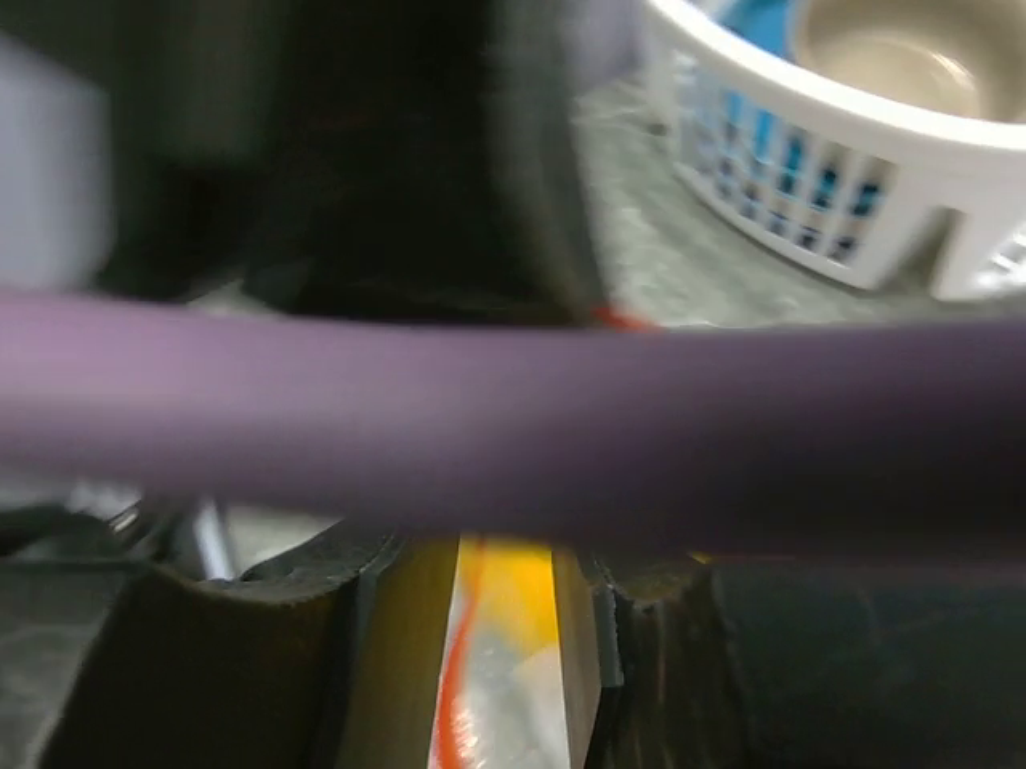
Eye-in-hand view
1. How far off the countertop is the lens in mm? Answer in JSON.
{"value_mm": 376}
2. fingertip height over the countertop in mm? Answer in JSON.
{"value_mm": 237}
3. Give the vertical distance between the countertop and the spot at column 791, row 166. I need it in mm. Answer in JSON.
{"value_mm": 96}
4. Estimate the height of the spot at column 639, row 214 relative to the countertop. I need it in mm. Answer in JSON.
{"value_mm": 0}
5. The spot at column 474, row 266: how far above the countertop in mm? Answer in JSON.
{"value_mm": 283}
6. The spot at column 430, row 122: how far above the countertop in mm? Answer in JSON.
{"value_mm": 314}
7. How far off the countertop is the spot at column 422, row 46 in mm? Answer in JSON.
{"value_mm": 325}
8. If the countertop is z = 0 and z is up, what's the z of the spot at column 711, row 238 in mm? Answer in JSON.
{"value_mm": 0}
